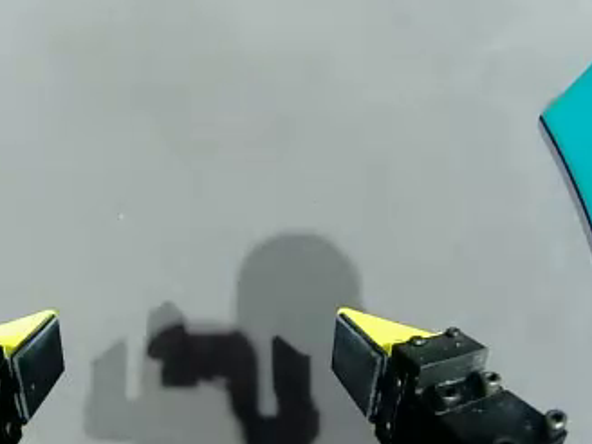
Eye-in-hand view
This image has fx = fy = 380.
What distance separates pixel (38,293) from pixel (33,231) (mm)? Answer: 43 millimeters
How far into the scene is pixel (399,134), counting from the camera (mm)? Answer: 266 millimeters
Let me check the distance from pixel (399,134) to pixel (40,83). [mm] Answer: 280 millimeters
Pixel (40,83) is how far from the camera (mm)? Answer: 237 millimeters
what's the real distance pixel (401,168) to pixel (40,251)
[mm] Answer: 249 millimeters
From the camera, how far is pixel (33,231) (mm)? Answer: 209 millimeters
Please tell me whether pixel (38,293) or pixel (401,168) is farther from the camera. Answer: Pixel (401,168)
